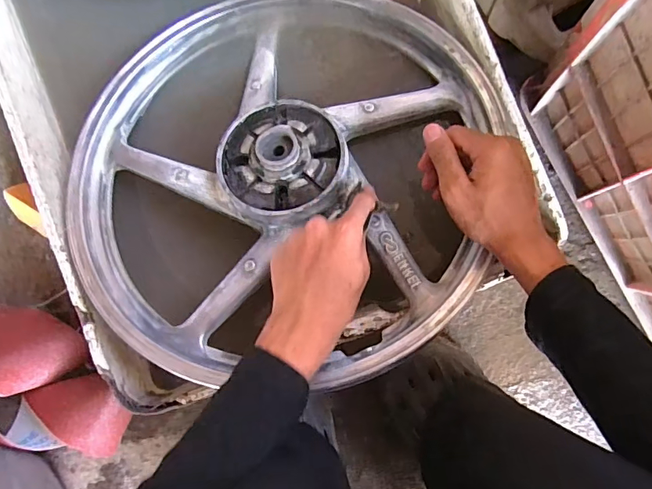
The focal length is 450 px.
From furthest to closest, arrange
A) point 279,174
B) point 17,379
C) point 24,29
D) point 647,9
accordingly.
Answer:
point 24,29 > point 17,379 > point 279,174 > point 647,9

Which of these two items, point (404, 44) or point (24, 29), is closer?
point (404, 44)

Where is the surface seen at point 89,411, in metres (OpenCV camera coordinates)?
(-0.266, 0.189, 0.514)

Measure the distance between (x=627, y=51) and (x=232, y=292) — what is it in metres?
0.388

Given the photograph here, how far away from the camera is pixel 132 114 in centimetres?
52.8

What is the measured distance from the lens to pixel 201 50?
54.3 cm

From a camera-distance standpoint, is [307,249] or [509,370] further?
[509,370]

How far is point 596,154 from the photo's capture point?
45.9 centimetres

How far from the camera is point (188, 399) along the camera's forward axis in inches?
17.18

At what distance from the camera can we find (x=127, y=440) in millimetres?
550

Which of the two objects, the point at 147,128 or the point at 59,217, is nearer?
the point at 59,217

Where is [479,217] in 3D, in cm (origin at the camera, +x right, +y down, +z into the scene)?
(12.6, -2.2, 36.9)

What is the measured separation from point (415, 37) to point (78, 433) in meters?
0.570

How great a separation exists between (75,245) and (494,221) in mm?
392

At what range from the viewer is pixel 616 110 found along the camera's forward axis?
397 millimetres

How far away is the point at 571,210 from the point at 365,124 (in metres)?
0.276

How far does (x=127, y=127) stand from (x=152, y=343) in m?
0.254

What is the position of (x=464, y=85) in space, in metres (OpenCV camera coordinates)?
(0.145, -0.164, 0.476)

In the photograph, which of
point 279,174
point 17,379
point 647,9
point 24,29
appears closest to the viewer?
point 647,9

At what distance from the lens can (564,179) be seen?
20.84 inches

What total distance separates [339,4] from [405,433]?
0.482 m

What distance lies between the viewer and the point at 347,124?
479 mm

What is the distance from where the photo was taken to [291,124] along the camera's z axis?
0.461 m
